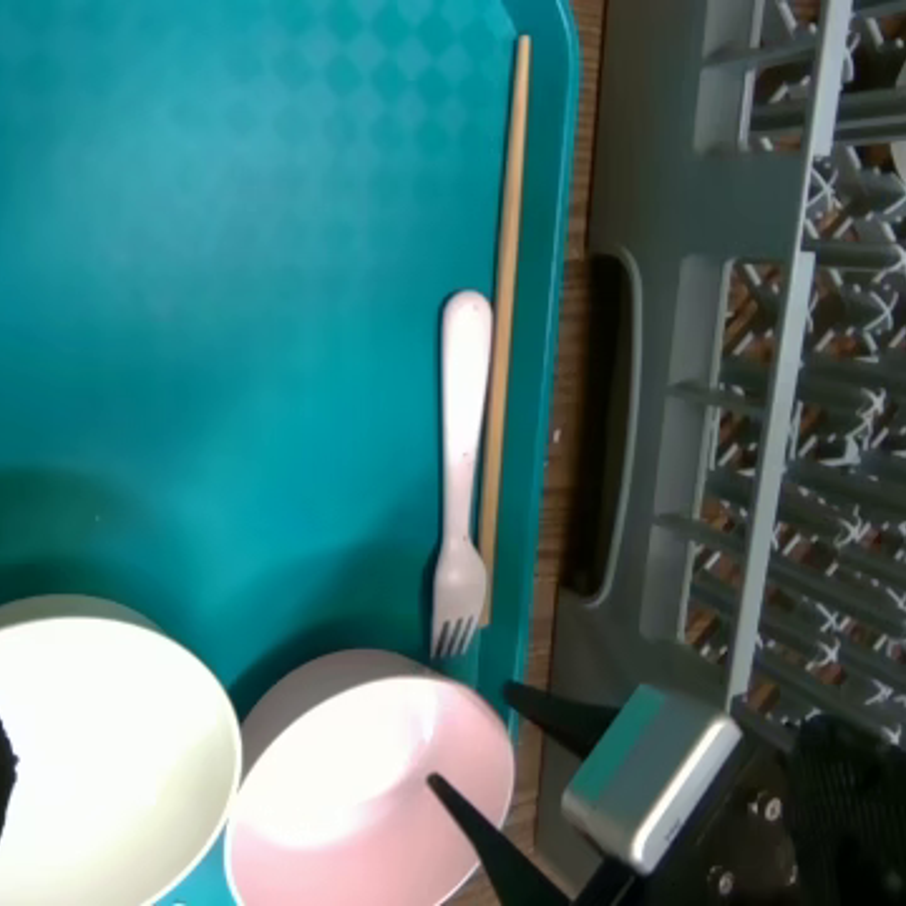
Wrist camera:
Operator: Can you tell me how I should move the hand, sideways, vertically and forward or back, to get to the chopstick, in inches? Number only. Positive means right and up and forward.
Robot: +1.8, +3.0, +10.6
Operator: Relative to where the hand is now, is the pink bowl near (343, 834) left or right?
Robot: left
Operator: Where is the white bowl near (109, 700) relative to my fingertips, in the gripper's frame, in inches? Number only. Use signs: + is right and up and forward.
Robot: -4.2, -5.6, +6.3
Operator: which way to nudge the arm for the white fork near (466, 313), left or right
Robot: right
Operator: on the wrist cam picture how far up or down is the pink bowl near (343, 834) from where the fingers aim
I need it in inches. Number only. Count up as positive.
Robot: -9.3
